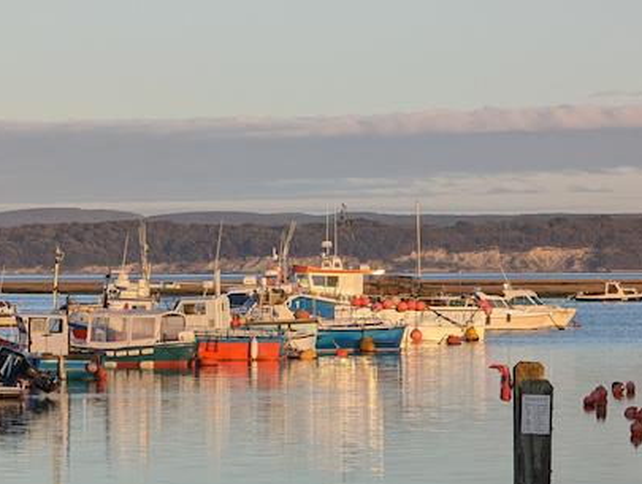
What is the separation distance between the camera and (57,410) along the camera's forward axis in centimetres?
4684

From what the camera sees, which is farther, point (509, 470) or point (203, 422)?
point (203, 422)

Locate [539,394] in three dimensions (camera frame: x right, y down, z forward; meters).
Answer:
(2.29, 1.59, 19.49)

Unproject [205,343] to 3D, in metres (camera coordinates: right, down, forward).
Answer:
(-4.06, 3.56, 65.12)

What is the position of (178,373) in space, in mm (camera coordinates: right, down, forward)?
(-4635, 4274, 60309)

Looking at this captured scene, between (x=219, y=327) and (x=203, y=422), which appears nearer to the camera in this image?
(x=203, y=422)

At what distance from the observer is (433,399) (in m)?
51.4

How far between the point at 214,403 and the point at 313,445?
10.6m

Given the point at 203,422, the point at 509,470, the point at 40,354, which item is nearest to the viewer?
the point at 509,470

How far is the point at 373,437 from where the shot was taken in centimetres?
4000

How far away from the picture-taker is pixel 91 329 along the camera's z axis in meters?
62.6

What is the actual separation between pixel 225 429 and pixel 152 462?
6.57 m

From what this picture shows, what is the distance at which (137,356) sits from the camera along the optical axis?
6152cm

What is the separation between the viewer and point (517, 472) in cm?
1971

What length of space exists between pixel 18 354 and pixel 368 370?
16.4 meters

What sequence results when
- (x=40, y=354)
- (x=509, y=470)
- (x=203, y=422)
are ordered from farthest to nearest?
(x=40, y=354)
(x=203, y=422)
(x=509, y=470)

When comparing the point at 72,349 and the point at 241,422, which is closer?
the point at 241,422

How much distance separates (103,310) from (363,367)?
942cm

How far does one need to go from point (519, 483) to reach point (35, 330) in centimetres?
4275

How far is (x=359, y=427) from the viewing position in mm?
42342

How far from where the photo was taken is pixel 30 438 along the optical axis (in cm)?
3953

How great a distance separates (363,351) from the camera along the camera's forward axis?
247 feet

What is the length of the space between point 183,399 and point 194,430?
8850mm
